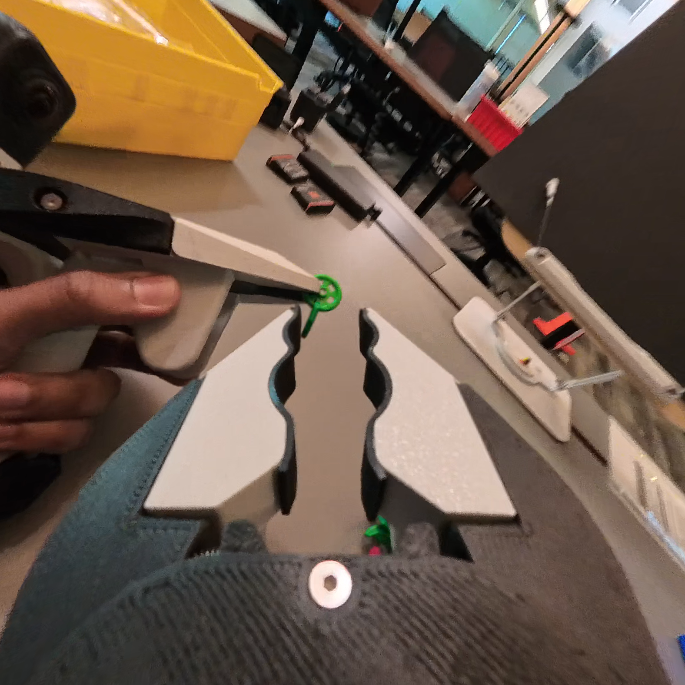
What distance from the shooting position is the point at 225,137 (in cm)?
37.9

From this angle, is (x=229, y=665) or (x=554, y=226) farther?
(x=554, y=226)

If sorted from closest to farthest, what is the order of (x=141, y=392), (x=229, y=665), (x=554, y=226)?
(x=229, y=665) < (x=141, y=392) < (x=554, y=226)

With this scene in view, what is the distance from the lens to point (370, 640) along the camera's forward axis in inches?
1.76

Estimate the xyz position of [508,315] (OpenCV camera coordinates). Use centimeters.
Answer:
(30.8, -4.9, 66.1)

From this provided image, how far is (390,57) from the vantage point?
5.080 ft

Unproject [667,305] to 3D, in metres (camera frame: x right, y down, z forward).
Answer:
(0.343, -0.038, 0.381)

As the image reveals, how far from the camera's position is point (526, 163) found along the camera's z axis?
43.2cm

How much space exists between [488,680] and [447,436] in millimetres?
42

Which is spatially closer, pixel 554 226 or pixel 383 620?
pixel 383 620

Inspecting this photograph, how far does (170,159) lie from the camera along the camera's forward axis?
0.357 m

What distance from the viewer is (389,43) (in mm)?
1696

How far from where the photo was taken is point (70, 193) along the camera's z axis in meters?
0.113

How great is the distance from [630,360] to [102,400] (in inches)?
18.63

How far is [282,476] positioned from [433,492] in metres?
0.029

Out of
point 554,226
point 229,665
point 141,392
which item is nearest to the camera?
point 229,665

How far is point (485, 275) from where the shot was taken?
7.663 feet

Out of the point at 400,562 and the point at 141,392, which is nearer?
the point at 400,562

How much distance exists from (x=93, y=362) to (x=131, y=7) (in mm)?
387

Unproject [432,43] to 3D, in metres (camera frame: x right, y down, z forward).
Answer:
(0.547, -1.826, 2.157)

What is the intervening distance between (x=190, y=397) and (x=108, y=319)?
6.3cm

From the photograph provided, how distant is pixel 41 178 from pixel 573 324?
219.2 centimetres

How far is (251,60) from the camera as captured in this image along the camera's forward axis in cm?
37.4
